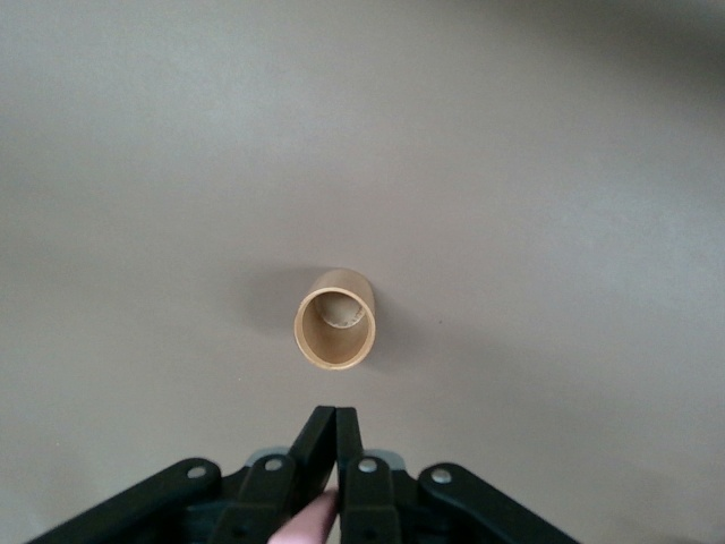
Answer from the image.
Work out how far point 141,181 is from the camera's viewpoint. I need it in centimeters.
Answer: 52.9
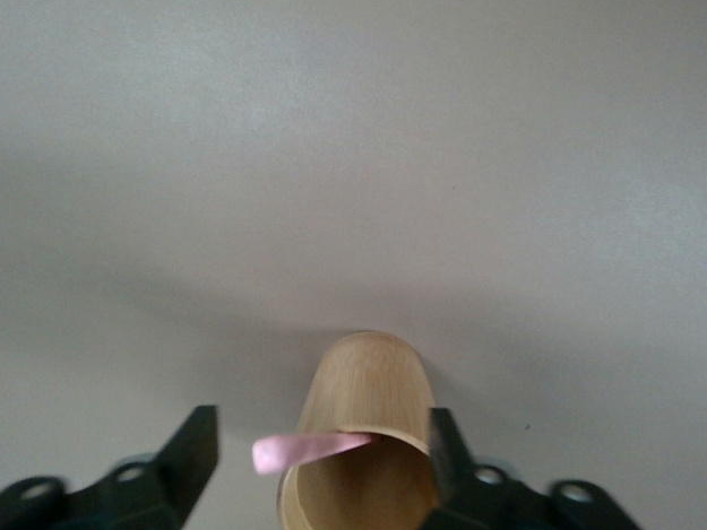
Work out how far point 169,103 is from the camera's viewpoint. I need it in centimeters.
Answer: 28.6
